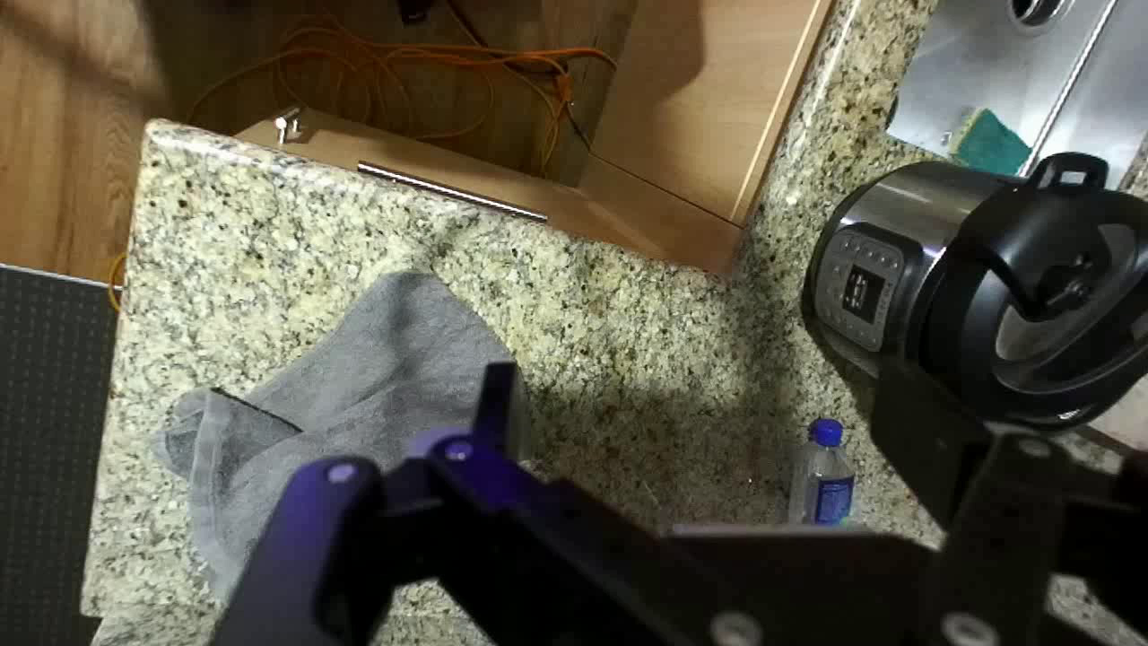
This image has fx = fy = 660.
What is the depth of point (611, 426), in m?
0.75
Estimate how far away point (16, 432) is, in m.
1.38
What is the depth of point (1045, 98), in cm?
75.9
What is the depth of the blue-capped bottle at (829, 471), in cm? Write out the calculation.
Actual size: about 7.1 cm
Edge pixels: (794, 469), (854, 474)
Size in pixels = sqrt((854 - 794)^2 + (474 - 469)^2) = 60 px
Distance = focal length * actual size / size in pixels = 660 * 7.1 / 60 = 78.1 cm
